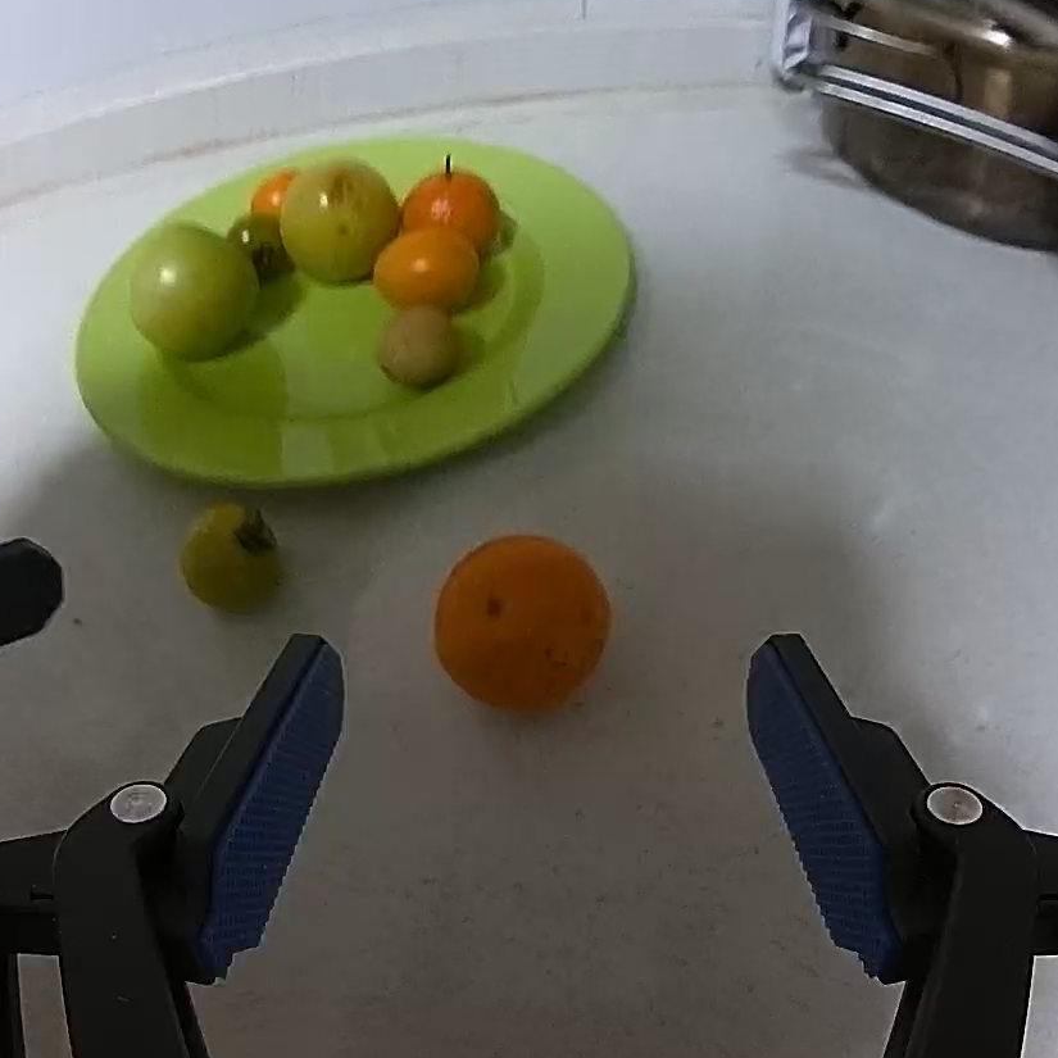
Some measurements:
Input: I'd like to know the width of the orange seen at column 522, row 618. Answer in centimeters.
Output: My estimate is 4 centimeters.
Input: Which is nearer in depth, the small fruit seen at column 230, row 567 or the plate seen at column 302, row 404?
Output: The small fruit, I think.
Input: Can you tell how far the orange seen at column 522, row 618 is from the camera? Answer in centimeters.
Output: Roughly 17 centimeters.
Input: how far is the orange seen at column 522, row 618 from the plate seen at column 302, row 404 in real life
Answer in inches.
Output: Around 5 inches, point to point.
